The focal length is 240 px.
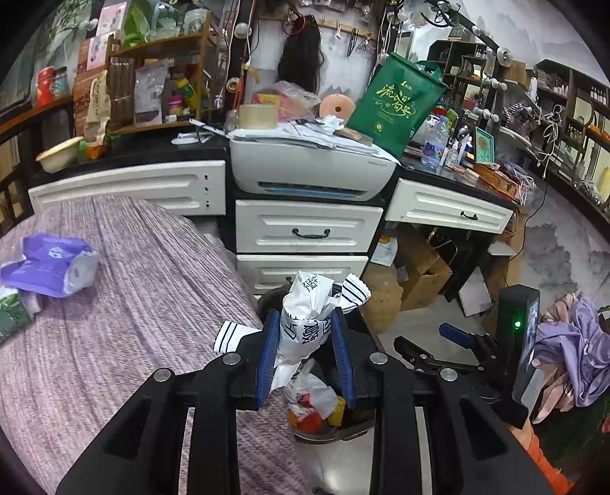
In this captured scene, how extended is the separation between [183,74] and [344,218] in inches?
29.03

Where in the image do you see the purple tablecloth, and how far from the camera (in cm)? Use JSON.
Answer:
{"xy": [134, 305], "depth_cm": 18.3}

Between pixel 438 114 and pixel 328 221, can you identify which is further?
pixel 438 114

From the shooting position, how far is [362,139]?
56.7 cm

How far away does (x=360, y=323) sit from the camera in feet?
1.406

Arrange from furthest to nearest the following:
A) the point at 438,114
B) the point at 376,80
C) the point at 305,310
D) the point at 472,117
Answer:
the point at 472,117 → the point at 438,114 → the point at 376,80 → the point at 305,310

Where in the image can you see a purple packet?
[50,263]

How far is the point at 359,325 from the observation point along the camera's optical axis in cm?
43.2

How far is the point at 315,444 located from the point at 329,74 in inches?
41.49

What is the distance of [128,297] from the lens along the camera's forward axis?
0.614ft

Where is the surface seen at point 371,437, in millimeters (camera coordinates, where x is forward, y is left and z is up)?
(636, -237, -662)

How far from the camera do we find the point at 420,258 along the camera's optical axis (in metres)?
0.994

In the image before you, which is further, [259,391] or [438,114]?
[438,114]

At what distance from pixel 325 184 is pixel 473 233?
1.004 metres

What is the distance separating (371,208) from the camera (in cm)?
65.0

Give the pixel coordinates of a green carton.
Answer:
(12,312)

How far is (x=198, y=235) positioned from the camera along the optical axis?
0.279 metres

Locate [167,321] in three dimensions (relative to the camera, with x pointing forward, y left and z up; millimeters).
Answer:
(181, 126, -60)

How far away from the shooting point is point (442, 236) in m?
1.103
